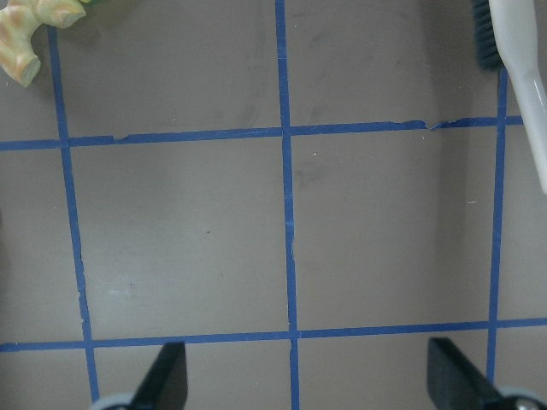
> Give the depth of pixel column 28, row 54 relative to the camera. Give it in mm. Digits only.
402
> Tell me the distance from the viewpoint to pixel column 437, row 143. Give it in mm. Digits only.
440
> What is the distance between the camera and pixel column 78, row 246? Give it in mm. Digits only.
455
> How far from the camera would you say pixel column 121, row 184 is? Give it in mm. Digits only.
444
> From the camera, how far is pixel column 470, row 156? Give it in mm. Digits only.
442
